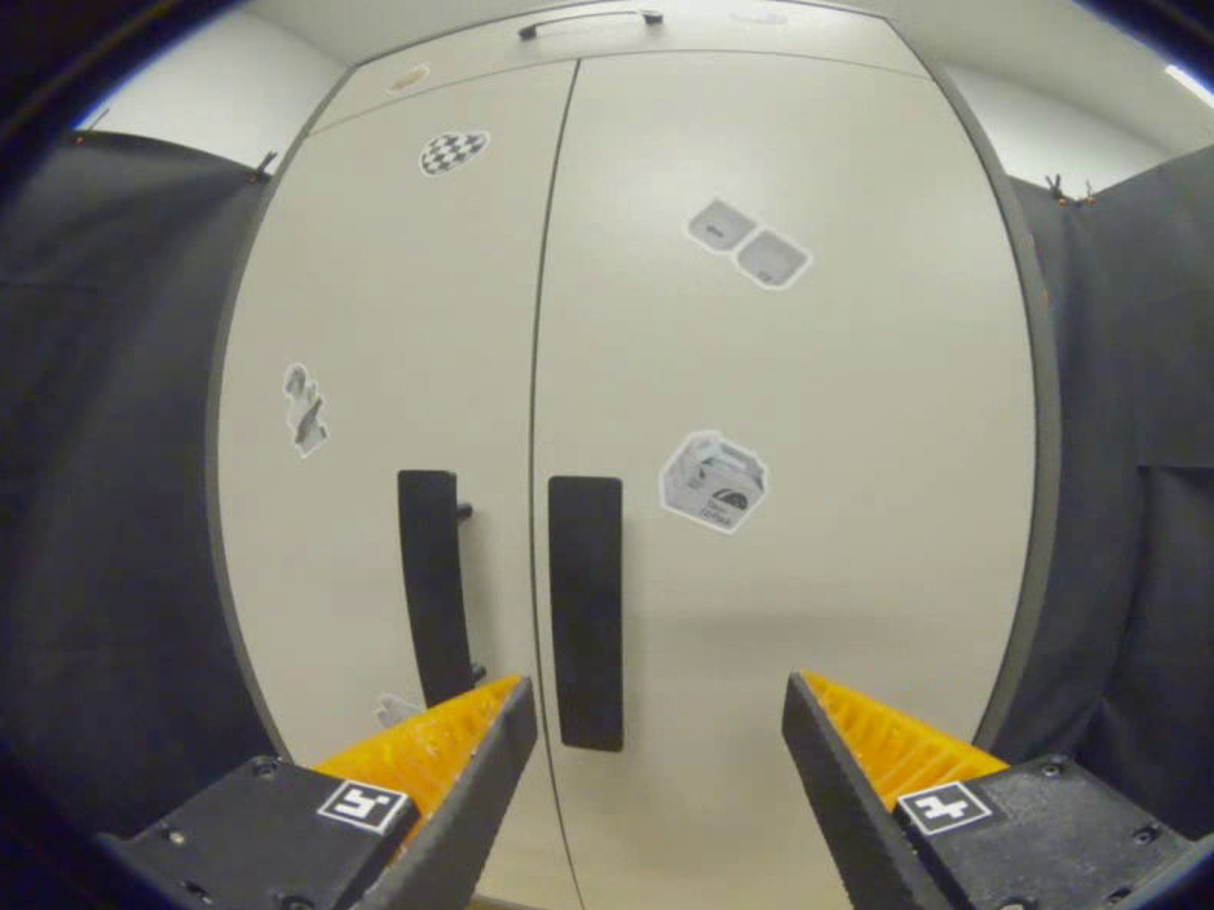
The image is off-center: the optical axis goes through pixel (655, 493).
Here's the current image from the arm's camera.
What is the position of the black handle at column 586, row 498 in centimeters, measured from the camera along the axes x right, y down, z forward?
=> (-2.9, 0.2, 20.3)
